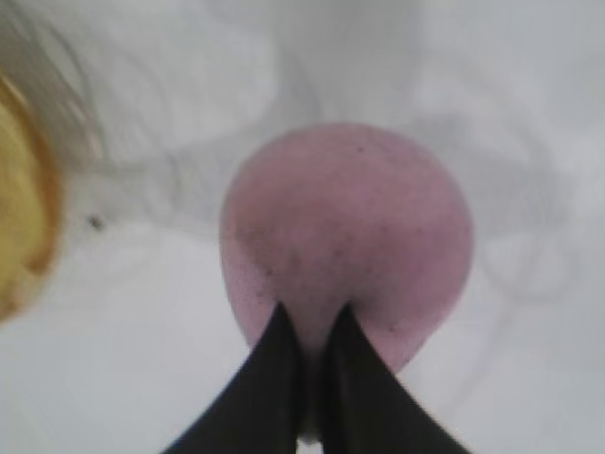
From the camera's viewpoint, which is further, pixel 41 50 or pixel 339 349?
pixel 41 50

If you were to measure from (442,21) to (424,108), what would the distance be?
0.094 ft

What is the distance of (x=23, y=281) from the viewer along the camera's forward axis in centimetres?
20.1

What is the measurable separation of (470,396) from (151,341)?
12.8 cm

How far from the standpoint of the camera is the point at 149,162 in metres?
0.208

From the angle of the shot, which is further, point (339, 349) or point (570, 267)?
point (570, 267)

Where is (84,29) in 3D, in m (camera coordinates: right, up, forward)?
(-0.072, 0.065, 0.193)

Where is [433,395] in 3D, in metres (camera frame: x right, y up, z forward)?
(0.053, -0.067, 0.238)

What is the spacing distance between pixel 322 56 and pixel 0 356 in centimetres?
16.6

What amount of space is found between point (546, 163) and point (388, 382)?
13.5cm

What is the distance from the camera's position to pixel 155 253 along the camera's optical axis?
0.717 feet

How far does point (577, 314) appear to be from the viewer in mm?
218

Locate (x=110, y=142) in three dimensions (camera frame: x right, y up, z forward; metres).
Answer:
(-0.066, 0.029, 0.203)

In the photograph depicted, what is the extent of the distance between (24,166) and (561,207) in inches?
7.05

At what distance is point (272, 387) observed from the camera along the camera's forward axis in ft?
0.296

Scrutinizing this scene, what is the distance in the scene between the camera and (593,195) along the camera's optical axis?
20.1 cm

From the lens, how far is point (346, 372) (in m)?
0.094

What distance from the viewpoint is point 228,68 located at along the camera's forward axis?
0.198m

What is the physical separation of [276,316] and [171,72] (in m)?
0.116

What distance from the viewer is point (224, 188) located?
208mm

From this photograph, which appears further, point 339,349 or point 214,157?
point 214,157
